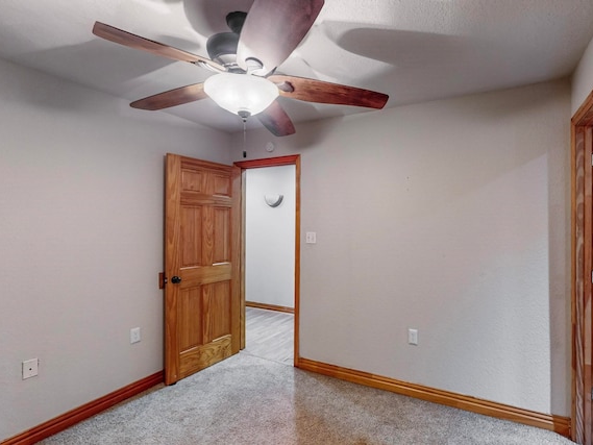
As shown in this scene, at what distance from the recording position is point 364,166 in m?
2.86

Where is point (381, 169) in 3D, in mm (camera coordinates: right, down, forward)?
(708, -441, 2788)

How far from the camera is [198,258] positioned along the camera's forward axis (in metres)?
3.08

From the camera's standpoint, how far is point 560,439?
2.11 metres

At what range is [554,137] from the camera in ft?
7.25

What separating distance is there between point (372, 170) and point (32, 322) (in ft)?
8.56

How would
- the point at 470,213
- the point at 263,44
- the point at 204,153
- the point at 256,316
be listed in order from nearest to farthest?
the point at 263,44
the point at 470,213
the point at 204,153
the point at 256,316

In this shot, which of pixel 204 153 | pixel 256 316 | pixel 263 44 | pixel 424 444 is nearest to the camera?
pixel 263 44

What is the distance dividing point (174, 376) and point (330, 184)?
211 cm

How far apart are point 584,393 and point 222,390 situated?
2457 mm

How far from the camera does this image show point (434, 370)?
2.57 metres

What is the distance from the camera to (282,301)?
16.9 ft

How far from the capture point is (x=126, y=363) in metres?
2.61

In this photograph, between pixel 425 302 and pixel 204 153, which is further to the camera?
pixel 204 153

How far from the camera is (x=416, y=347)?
2.64 m

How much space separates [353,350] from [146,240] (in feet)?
6.48

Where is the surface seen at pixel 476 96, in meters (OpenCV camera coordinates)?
(1.30, -0.91, 2.43)

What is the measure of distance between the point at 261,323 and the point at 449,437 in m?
2.84

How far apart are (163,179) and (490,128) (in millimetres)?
2581

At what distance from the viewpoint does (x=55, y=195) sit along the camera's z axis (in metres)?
2.18

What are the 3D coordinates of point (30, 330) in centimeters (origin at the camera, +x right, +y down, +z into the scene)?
(-163, 66, 206)

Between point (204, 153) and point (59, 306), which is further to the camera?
point (204, 153)
